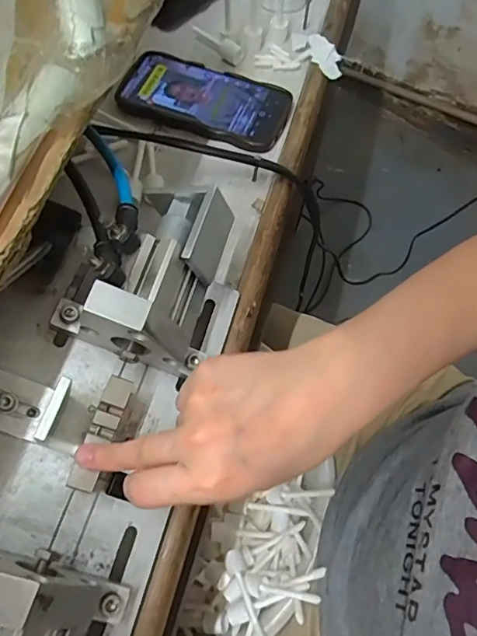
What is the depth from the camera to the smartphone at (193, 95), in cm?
48.8
